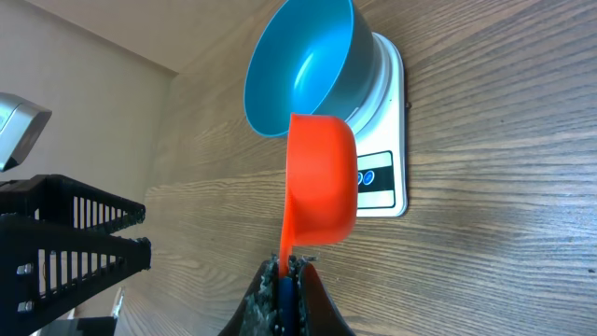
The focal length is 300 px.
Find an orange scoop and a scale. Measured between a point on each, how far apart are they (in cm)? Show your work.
Orange scoop: pixel (320, 208), depth ≈ 9.3 cm
Scale: pixel (376, 120), depth ≈ 31.2 cm
Gap in the image plane ≈ 9.6 cm
Depth gap = 31.2 - 9.3 = 21.9 cm
Straight-line distance = √(gap in the image plane² + depth gap²) = √(9.6² + 21.9²) = 23.9 cm
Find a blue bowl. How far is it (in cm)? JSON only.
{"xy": [310, 74], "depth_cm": 38.4}
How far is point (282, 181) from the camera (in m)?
0.441
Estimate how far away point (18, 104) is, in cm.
17.7
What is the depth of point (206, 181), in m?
0.625
